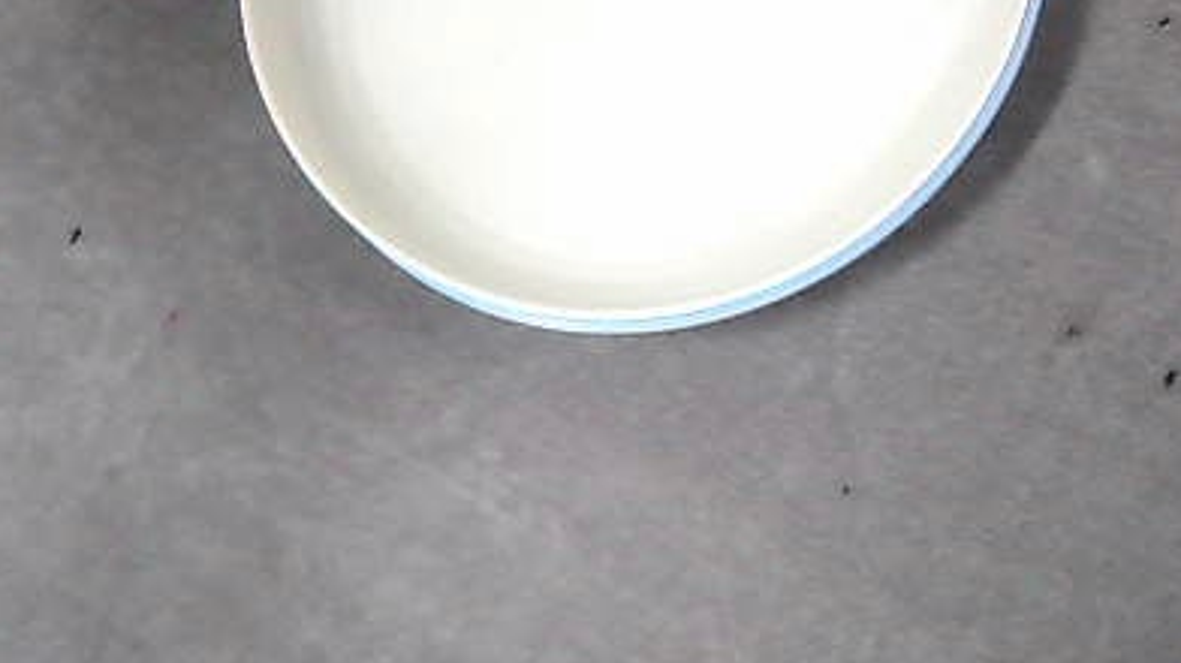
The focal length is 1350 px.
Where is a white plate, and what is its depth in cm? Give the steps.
Pixel: (640, 22)
Endpoints: (248, 43), (1028, 43)
Span in pixels = 1028 - 248 = 780 px
Physical span ≈ 20.3 cm
Depth = focal length × physical span / span in pixels = 1350 × 20.3 / 780 = 35.1 cm
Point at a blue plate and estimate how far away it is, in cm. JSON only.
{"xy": [1010, 46], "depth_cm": 31.7}
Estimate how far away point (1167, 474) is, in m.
0.31
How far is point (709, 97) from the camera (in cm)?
35.5
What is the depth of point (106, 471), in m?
0.38
